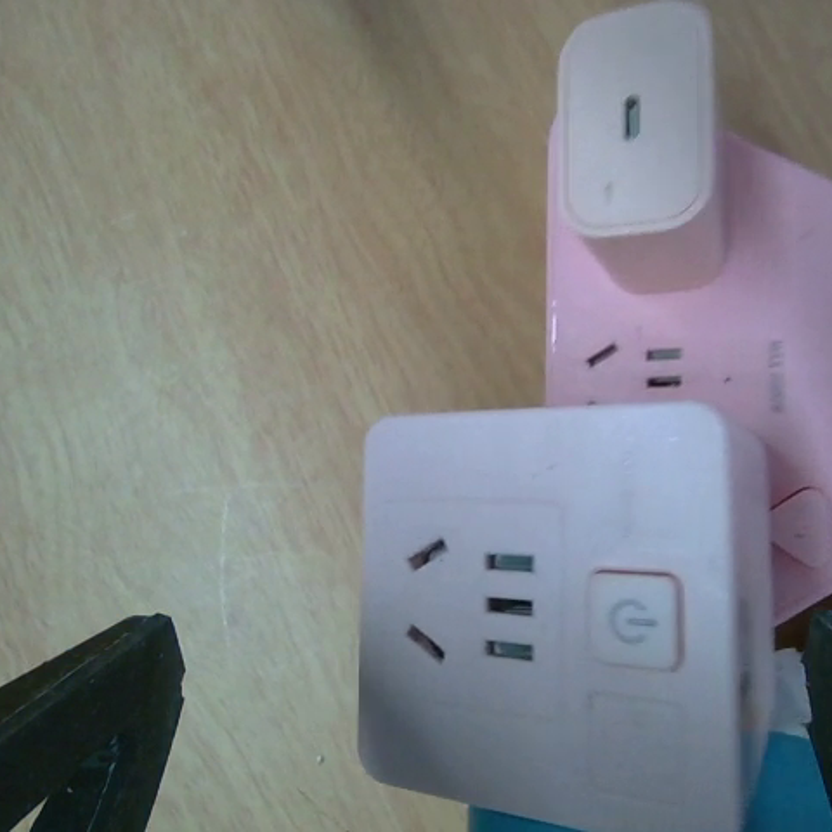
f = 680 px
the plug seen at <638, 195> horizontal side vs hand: right
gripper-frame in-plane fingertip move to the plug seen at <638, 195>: right: 2.5 cm and up: 5.4 cm
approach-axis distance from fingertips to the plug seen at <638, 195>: 5.1 cm
